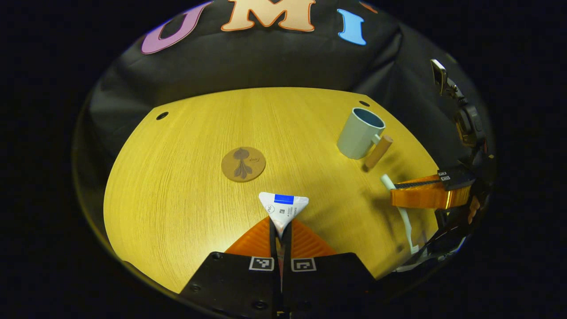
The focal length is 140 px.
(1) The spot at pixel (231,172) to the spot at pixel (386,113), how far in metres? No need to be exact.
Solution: 0.61 m
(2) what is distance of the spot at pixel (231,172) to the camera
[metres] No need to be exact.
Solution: 0.21 m
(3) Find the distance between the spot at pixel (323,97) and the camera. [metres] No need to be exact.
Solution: 0.44 m
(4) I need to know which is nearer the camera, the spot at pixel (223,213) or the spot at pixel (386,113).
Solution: the spot at pixel (223,213)
